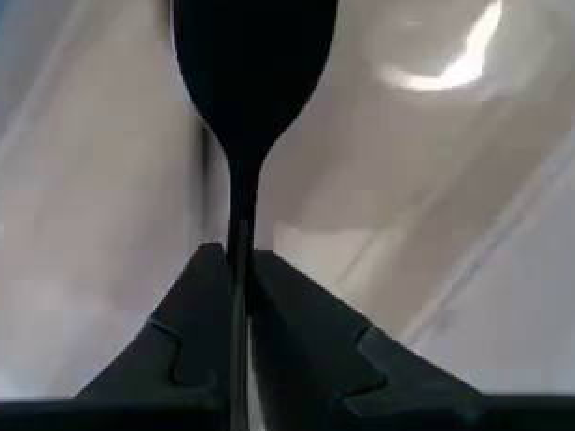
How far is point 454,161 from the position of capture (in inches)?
6.06

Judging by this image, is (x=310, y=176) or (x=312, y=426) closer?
(x=312, y=426)

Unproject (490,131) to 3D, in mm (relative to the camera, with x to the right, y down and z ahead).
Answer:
(47, -20, 151)

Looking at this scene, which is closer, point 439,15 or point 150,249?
point 439,15

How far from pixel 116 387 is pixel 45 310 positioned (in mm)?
129

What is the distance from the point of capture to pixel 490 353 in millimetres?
166

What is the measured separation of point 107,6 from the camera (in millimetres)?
150

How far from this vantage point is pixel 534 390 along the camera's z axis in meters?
0.168

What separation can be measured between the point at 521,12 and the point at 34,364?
0.538 feet

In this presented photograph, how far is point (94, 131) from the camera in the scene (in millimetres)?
159

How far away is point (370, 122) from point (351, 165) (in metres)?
0.012

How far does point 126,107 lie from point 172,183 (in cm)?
2.4

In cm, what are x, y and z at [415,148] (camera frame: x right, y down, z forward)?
(3.0, -1.7, 15.4)

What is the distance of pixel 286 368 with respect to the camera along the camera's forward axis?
0.252ft

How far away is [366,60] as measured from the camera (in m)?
0.149

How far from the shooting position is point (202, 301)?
0.262 feet

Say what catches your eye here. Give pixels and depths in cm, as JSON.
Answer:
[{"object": "dark fork", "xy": [258, 47], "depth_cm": 10.3}]

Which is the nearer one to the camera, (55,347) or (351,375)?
(351,375)
